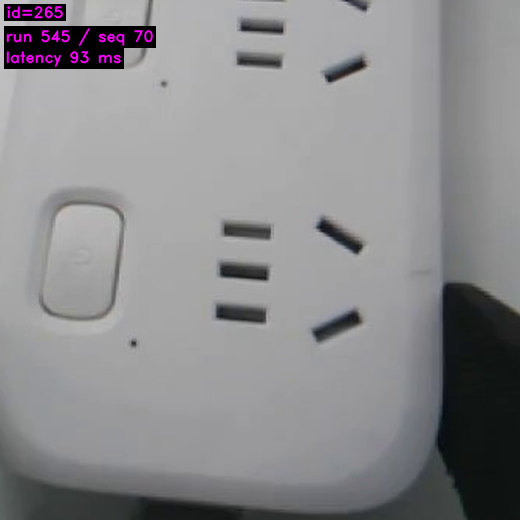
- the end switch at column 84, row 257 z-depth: 0.108 m
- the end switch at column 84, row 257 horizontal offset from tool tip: left 0.018 m
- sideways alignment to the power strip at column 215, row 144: right 0.001 m
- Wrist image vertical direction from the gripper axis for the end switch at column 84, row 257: up
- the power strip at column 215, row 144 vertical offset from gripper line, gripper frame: up 0.036 m
